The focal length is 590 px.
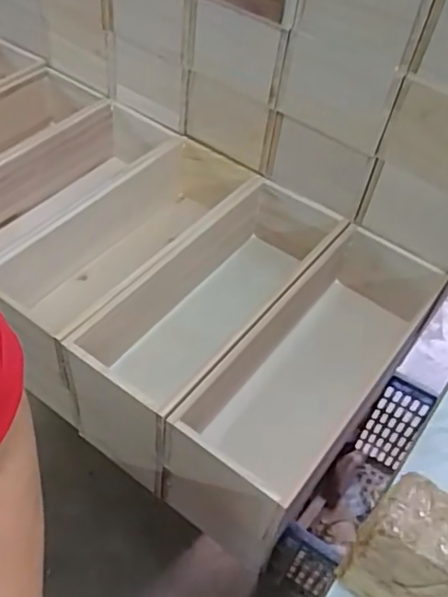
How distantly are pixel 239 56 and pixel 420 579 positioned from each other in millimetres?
549

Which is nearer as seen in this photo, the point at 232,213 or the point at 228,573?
the point at 232,213

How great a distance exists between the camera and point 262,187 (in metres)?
0.737

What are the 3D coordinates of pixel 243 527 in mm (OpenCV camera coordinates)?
(18, 215, 551)

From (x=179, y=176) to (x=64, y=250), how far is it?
0.213 m

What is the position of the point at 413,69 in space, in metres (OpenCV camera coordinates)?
(0.178, -0.215, 0.578)

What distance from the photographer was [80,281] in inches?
28.48

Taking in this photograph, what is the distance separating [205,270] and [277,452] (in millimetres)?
236

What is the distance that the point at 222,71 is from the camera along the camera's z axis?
2.261 feet

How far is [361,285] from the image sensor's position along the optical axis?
2.413ft

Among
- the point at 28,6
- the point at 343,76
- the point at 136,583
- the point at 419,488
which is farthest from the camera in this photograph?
the point at 136,583

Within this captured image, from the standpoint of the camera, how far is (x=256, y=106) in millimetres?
689

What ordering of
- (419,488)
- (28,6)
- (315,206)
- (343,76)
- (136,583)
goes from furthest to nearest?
(136,583)
(28,6)
(315,206)
(343,76)
(419,488)

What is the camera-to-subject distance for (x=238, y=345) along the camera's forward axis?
58.0cm

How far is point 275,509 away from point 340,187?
0.382 metres

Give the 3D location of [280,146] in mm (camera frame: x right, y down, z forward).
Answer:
(65, -176, 702)

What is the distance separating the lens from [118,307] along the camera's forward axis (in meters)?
0.600

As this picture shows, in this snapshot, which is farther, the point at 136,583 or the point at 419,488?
the point at 136,583

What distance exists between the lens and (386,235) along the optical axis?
68.8 cm

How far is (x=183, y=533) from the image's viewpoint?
106.7 centimetres

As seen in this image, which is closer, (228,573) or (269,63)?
(269,63)

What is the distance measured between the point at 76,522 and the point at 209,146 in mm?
670

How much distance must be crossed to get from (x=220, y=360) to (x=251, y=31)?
34.7cm
